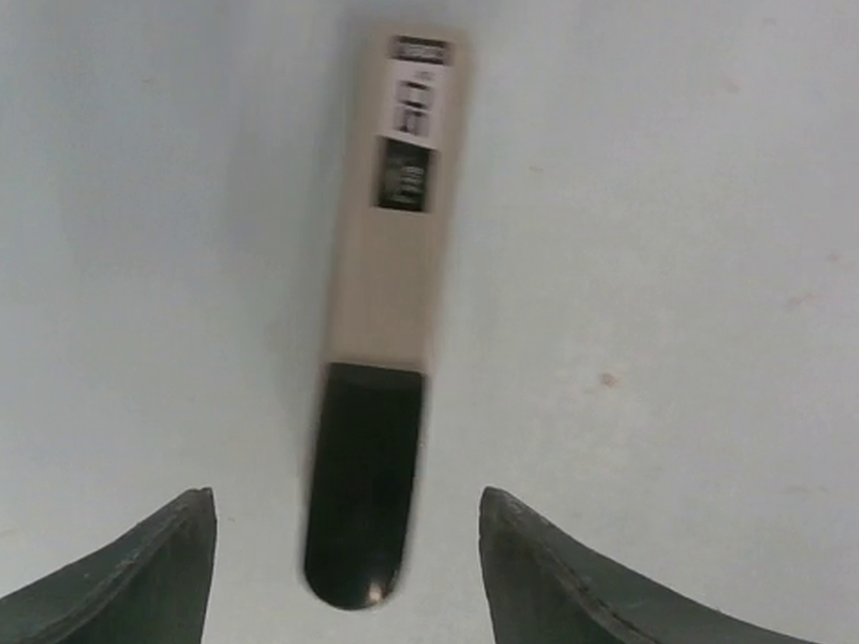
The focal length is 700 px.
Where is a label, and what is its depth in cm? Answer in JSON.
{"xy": [411, 97], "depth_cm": 16.2}
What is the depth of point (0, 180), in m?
0.212
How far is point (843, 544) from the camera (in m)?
0.225
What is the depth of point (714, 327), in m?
0.208
